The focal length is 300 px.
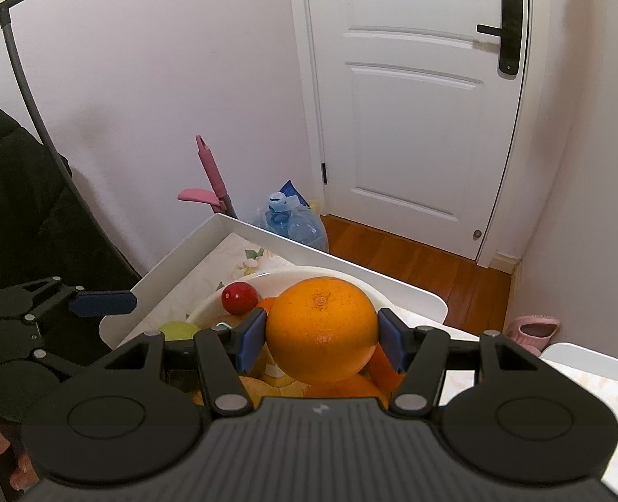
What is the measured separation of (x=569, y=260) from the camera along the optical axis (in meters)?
0.53

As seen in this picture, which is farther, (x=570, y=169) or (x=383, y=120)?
(x=383, y=120)

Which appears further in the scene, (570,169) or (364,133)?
(364,133)

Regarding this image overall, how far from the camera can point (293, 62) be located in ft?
3.29

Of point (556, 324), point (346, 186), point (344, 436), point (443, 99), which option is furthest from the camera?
point (346, 186)

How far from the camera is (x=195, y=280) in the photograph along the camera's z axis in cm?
31.3

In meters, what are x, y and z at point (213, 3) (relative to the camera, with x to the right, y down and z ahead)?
(-0.275, -0.686, 0.615)

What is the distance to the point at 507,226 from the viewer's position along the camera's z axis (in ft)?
3.34

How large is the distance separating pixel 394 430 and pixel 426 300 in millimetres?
213

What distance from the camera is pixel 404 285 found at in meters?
0.25

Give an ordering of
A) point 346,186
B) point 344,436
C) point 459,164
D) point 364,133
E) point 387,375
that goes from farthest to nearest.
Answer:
point 346,186, point 364,133, point 459,164, point 387,375, point 344,436

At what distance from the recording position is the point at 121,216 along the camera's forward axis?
0.67 m

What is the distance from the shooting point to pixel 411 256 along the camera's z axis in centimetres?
129.1

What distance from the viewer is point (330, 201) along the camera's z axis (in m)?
1.48

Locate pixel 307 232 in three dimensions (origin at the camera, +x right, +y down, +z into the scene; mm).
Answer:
(-5, -54, 917)

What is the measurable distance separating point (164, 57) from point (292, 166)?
74.1 centimetres

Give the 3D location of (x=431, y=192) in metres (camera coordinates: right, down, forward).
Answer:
(0.483, -0.229, 1.130)

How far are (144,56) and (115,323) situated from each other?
25.09 inches

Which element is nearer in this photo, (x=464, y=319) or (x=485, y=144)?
(x=485, y=144)

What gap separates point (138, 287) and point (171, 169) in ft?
1.91

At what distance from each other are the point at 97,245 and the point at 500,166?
46.03 inches

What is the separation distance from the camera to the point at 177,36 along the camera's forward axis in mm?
587

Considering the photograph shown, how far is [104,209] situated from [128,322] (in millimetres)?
498
